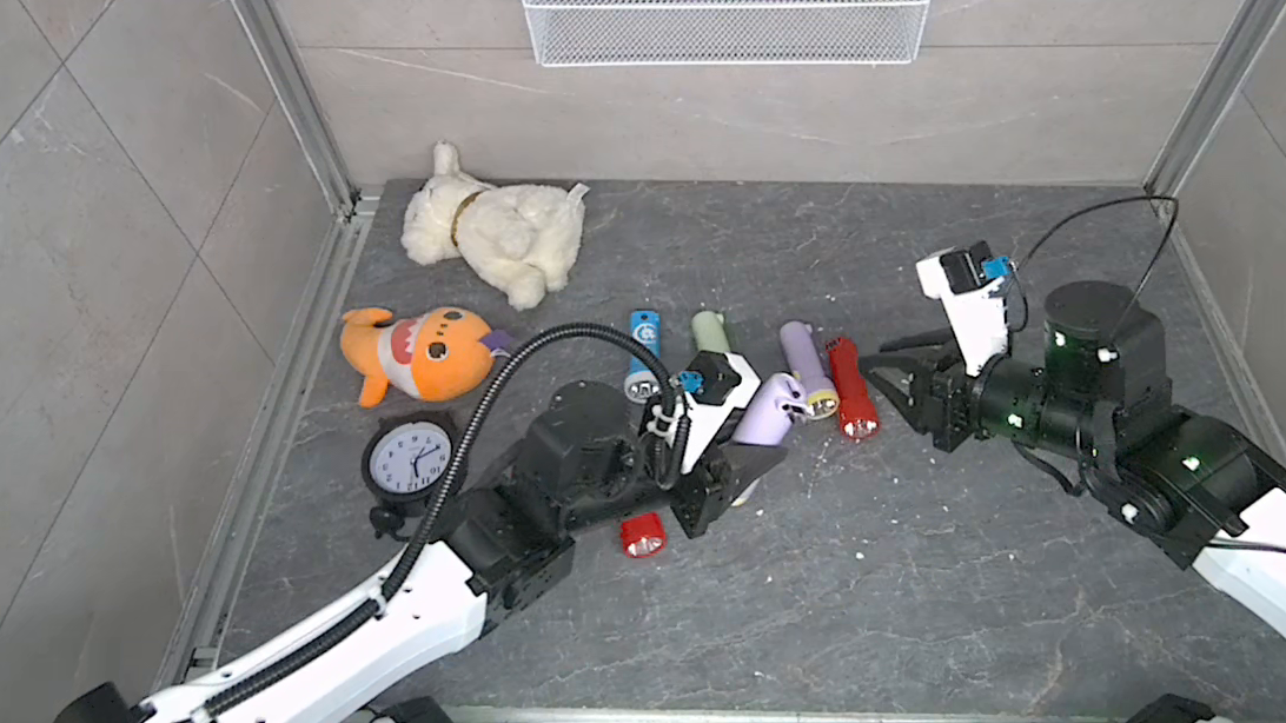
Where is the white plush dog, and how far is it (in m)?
(523, 241), 1.037 m
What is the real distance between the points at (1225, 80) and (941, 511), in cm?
66.5
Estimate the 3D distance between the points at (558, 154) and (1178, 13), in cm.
81.9
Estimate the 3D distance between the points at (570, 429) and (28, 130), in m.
0.538
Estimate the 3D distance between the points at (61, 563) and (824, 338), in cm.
79.1
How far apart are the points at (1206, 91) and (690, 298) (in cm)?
72.6
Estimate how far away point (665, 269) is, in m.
1.140
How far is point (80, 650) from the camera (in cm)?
77.5
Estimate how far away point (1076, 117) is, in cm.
118.0
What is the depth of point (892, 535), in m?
0.917
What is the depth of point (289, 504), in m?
0.938
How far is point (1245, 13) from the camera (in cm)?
103.9
